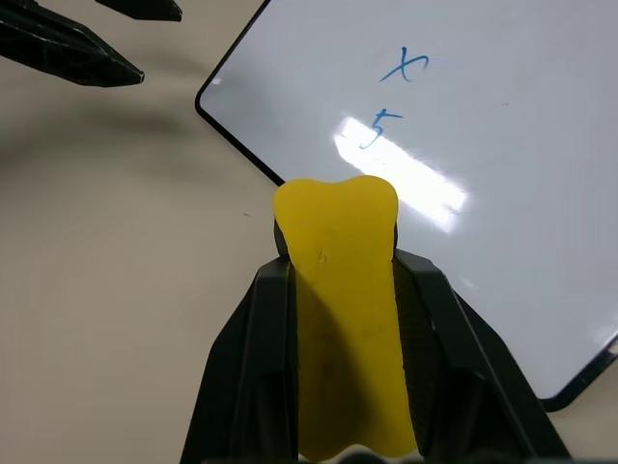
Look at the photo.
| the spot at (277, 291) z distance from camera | 7.9 cm |
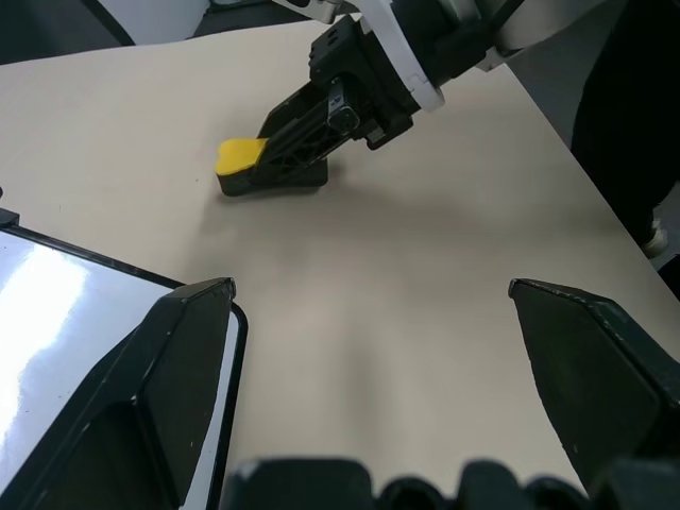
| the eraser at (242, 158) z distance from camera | 26.0 cm |
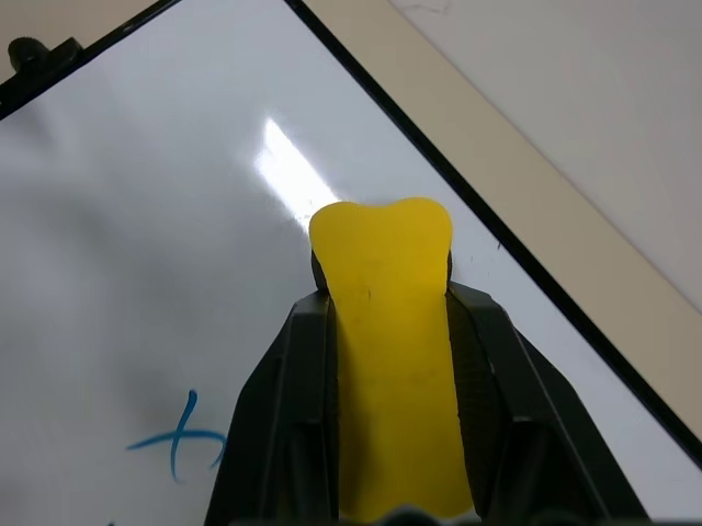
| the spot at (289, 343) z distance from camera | 7.5 cm |
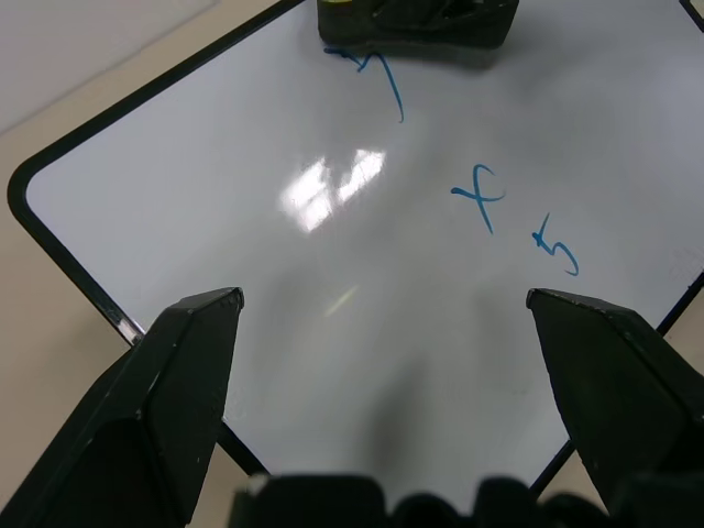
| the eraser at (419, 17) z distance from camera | 15.2 cm |
